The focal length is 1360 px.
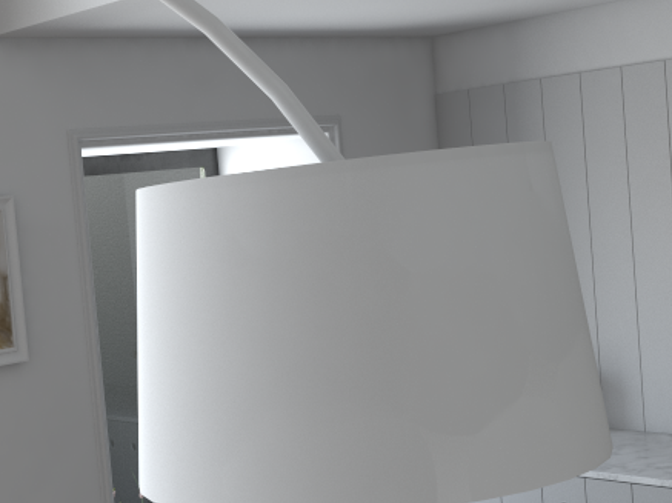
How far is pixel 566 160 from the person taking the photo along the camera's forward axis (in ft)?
15.6

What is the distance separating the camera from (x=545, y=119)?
478 cm

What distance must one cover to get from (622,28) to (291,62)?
1.06m

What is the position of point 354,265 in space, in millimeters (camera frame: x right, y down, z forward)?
(14, 12, 1126)

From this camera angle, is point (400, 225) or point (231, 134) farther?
point (231, 134)

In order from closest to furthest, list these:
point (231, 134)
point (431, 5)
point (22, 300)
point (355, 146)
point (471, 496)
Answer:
point (471, 496) → point (22, 300) → point (431, 5) → point (231, 134) → point (355, 146)

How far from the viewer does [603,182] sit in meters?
4.65

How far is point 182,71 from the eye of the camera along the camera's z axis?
4.23 metres

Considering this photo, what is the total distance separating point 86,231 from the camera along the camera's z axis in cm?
396

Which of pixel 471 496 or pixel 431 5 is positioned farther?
pixel 431 5

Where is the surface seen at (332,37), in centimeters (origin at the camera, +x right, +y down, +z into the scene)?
(-2, -73, 472)

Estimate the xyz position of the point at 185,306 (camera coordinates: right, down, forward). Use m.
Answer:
(-0.13, 0.05, 1.18)

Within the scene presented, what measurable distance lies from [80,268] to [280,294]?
2.89 metres

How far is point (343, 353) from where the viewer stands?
112 centimetres

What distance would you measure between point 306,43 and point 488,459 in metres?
3.61

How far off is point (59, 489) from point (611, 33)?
7.54ft

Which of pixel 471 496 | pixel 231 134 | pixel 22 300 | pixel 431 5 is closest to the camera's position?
pixel 471 496

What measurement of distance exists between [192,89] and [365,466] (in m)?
3.26

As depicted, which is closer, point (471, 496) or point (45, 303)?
point (471, 496)

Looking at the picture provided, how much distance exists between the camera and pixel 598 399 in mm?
1263

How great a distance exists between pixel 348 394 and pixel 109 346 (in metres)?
3.71

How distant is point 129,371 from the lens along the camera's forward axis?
15.7ft

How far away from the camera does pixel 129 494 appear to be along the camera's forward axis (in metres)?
4.79
